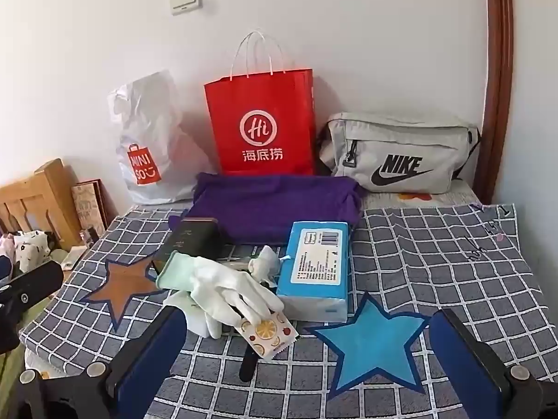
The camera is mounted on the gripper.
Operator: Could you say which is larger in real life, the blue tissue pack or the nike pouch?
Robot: nike pouch
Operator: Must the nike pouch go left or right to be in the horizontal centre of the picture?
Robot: left
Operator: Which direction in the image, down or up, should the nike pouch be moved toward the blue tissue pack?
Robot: down
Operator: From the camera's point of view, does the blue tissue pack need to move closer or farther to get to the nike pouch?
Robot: farther
